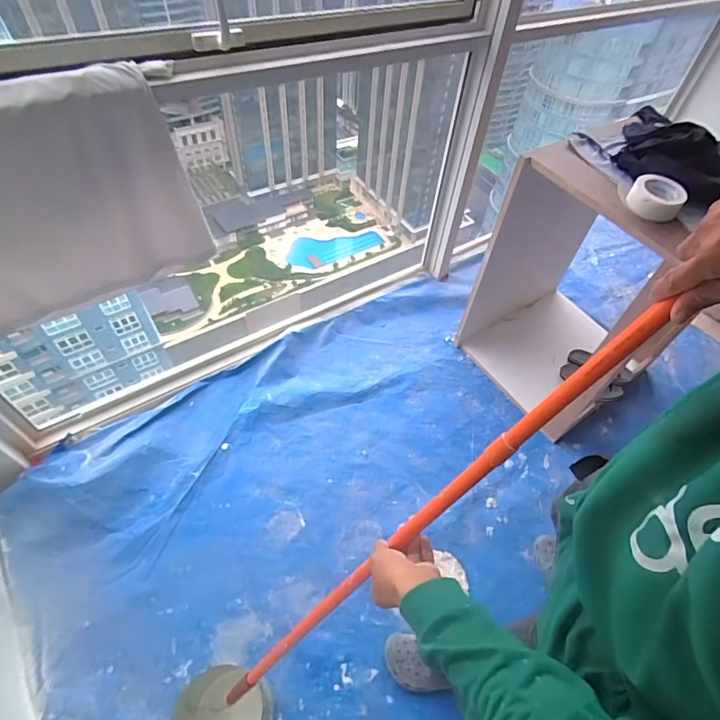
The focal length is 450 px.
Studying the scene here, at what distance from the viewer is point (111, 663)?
1.128 m

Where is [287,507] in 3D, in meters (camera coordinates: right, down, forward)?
(-0.199, 0.414, 1.331)

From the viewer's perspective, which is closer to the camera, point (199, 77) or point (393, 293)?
point (199, 77)

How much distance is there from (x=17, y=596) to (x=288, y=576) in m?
0.634

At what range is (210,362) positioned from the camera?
62.46 inches

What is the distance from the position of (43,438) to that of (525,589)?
1.411m

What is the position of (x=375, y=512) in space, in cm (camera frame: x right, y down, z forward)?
(4.9, 43.2, 132.4)

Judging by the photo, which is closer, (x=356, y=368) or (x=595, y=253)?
(x=356, y=368)

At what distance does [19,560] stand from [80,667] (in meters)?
0.307

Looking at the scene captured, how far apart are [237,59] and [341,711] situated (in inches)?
56.48

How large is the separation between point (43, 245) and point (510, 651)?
110.9 centimetres

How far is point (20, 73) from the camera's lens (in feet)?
2.755

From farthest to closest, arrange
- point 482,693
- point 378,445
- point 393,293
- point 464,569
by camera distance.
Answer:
point 393,293 → point 378,445 → point 464,569 → point 482,693

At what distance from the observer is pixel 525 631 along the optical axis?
567mm

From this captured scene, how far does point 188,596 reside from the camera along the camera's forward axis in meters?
1.211

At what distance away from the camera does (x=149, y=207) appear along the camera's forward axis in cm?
104.5

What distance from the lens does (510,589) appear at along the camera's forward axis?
1229 mm

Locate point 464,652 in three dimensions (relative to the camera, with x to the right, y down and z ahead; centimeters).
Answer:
(9.5, 25.8, 41.0)

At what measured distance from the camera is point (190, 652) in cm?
114.2

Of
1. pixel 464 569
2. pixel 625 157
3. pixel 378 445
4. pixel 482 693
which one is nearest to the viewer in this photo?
pixel 482 693

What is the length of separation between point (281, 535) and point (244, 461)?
24.7 cm

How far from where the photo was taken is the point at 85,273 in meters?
1.080

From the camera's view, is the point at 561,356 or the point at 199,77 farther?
the point at 561,356
